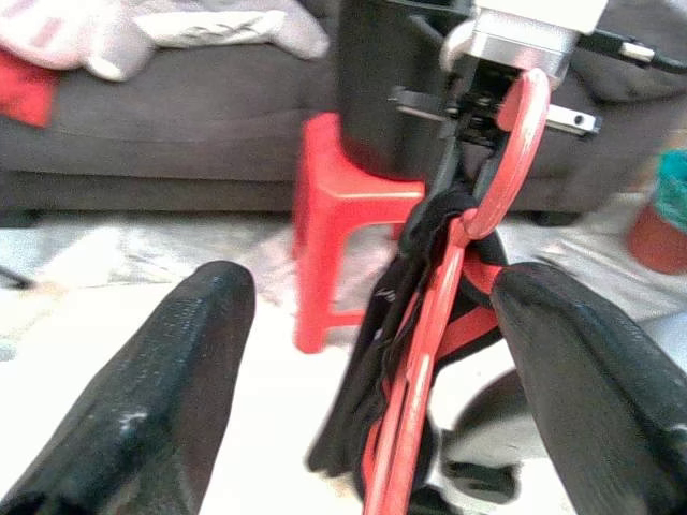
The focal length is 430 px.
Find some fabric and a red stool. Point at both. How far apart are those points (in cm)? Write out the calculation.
Fabric: at (27, 85), depth: about 81.8 cm
Red stool: at (339, 199), depth: about 74.1 cm
Gap across the image: about 64.1 cm
Depth gap = 81.8 - 74.1 = 7.7 cm
Distance = sqrt(gap across the image^2 + depth gap^2) = sqrt(64.1^2 + 7.7^2) = 64.6 cm
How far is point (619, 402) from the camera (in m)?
0.060
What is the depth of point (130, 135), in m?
0.901
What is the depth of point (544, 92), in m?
0.137
